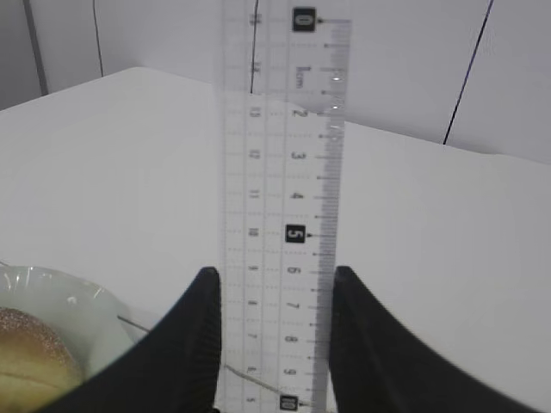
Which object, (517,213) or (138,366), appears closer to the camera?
(138,366)

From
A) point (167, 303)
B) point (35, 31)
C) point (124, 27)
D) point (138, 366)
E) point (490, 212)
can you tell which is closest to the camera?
point (138, 366)

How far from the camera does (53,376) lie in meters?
0.275

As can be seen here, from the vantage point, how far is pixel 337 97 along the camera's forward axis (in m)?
0.100

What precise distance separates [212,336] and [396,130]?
30.43 inches

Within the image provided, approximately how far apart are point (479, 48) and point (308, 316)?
71.5cm

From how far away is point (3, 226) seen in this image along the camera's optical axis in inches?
18.44

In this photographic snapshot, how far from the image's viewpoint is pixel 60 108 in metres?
0.761

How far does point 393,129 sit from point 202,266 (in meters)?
0.520

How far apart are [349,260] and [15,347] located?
0.316 m

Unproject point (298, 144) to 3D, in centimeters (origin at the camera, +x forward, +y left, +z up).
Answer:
(10.1, -0.5, 1.1)

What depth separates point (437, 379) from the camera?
67 millimetres

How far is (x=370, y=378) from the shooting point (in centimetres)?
7.3

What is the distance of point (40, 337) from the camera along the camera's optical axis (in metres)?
0.284

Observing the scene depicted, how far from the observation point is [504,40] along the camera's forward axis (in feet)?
2.210

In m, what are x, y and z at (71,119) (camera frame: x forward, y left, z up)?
(0.724, 0.351, 0.121)

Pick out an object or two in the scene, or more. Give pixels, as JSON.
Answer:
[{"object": "clear ruler", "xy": [284, 171]}]

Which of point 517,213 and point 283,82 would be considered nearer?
point 283,82
